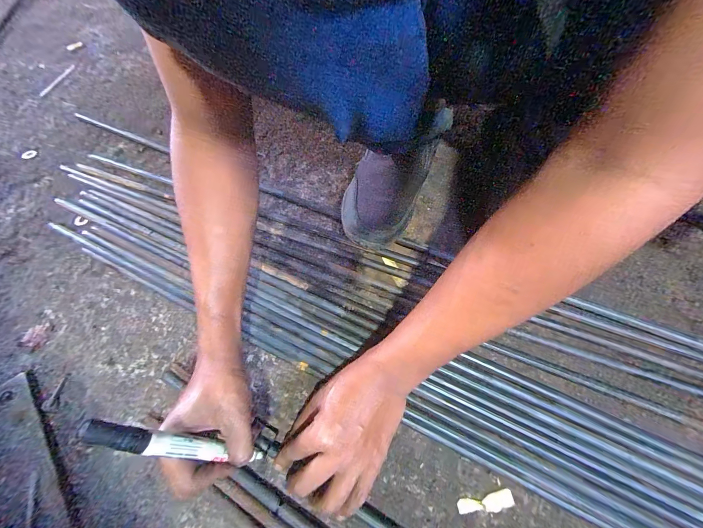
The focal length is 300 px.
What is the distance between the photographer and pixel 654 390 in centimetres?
32.5

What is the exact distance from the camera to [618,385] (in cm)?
32.9

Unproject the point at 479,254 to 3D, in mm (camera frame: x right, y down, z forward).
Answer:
(94, -7, 220)

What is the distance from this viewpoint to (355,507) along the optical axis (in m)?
0.27

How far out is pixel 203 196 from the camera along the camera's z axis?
30.2cm

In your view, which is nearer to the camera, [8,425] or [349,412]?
[349,412]

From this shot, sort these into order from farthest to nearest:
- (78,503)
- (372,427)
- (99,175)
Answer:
(99,175) > (78,503) > (372,427)

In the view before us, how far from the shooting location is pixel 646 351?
1.096 feet

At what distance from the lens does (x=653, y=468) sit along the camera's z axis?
0.28m

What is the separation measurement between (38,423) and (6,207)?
1.256 ft

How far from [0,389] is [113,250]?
0.631ft

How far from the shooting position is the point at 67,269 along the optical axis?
1.403 feet

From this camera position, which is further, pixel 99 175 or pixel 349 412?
pixel 99 175

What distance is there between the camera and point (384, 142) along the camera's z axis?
1.317 ft

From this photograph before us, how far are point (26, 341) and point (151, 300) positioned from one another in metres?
0.15

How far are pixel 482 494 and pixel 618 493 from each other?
116mm

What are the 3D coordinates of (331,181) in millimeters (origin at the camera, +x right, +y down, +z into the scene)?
(-32, -133, 481)

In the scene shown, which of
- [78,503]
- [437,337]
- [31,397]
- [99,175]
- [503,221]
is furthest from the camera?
[99,175]

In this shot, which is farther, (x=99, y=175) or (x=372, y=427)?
(x=99, y=175)

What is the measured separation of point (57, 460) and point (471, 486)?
42.1cm

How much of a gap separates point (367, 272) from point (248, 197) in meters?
0.18

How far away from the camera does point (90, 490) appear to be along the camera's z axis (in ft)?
0.99

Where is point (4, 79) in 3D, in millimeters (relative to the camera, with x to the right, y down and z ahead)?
(-759, -402, 656)
